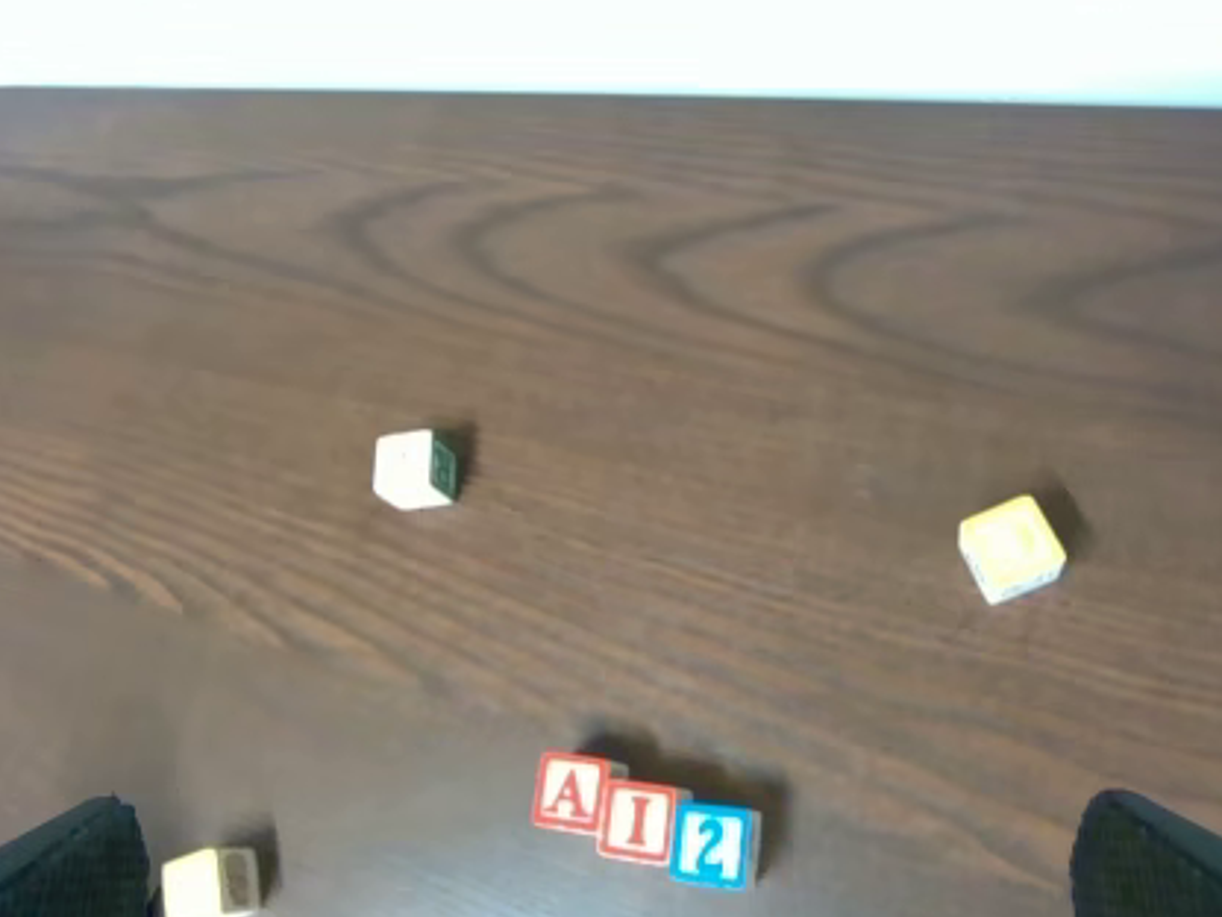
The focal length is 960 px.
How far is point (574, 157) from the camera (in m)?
0.543
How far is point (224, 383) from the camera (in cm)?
57.8
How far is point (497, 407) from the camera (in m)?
0.506
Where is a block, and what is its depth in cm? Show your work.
Location: (1006, 542)
Opposite edges: (992, 509), (1031, 588)
Apparent size = sqrt((1031 - 992)^2 + (588 - 509)^2) = 88 px
Actual size: about 3.4 cm
Distance from the camera = focal length * actual size / apparent size = 960 * 3.4 / 88 = 37.1 cm
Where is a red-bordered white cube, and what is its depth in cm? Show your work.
Location: (641, 803)
Opposite edges: (633, 862), (646, 784)
Apparent size = sqrt((646 - 633)^2 + (862 - 784)^2) = 79 px
Actual size: about 3.1 cm
Distance from the camera = focal length * actual size / apparent size = 960 * 3.1 / 79 = 37.7 cm
